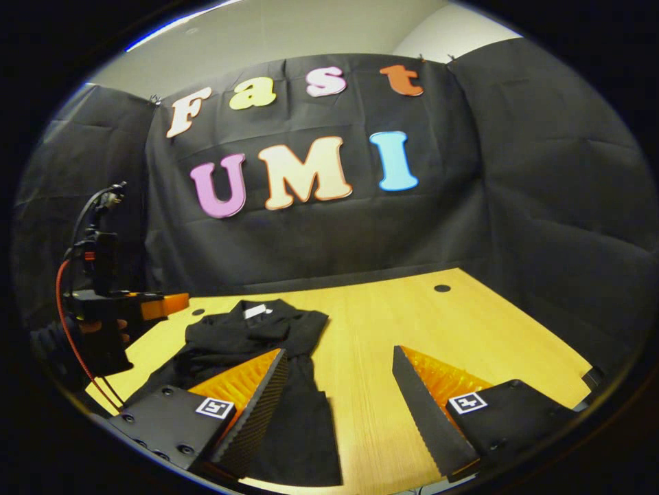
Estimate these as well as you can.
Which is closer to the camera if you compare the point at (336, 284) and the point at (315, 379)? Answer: The point at (315, 379)
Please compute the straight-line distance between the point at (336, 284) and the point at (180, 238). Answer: Approximately 79.9 cm
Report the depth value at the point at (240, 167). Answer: Approximately 87.7 cm
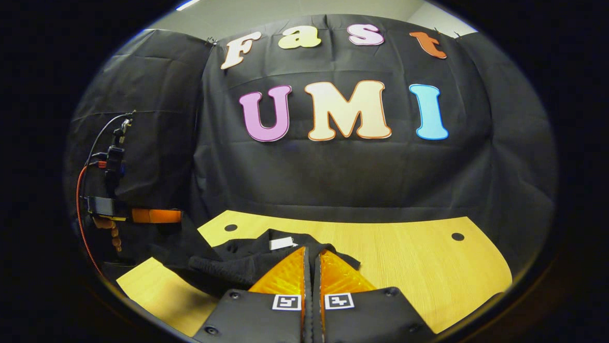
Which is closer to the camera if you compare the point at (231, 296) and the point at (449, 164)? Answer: The point at (231, 296)
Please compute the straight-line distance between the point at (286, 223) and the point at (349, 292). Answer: Approximately 57.2 cm
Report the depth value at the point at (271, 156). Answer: Approximately 81.3 cm
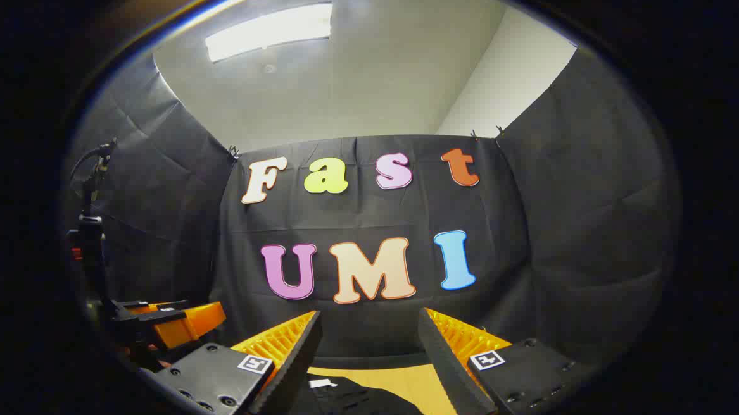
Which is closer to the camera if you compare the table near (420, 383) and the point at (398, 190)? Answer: The table near (420, 383)
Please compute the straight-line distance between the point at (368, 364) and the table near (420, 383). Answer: Approximately 33.0 cm
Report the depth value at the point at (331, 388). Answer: Approximately 41.3 cm
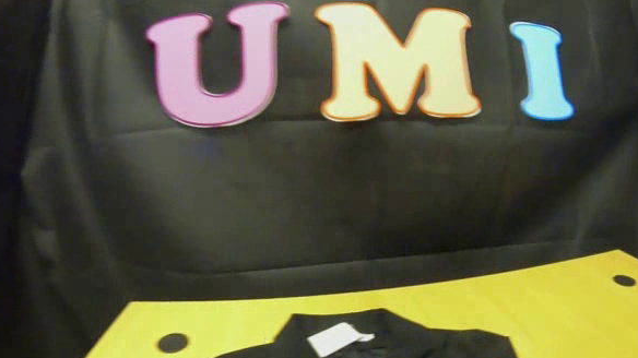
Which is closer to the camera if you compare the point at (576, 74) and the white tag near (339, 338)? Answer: The white tag near (339, 338)
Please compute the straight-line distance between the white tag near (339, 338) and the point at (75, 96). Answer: Approximately 80.3 cm
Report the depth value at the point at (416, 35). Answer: Approximately 64.5 cm
